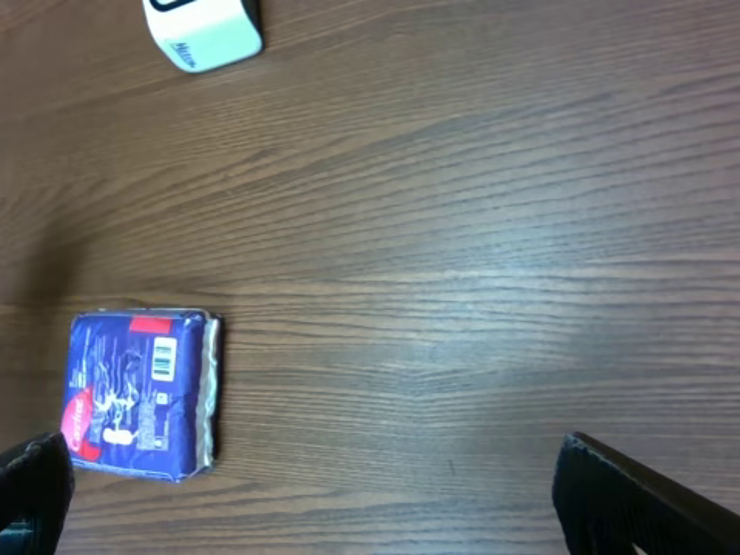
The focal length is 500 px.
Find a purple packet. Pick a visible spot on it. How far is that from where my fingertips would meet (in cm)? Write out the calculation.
Where the fingertips would meet: at (308, 459), depth ≈ 9.5 cm
Purple packet: at (141, 380), depth ≈ 39.7 cm
Forward = object depth − fingertip depth = 39.7 − 9.5 = 30.2 cm
Right of the fingertips ≈ -13.4 cm
Down from the fingertips ≈ 4.8 cm
Straight-line distance = √(forward² + right² + down²) = √(30.2² + (-13.4)² + 4.8²) = 33.4 cm
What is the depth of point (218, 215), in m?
0.458
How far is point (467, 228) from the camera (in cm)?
37.8
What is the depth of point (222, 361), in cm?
43.7
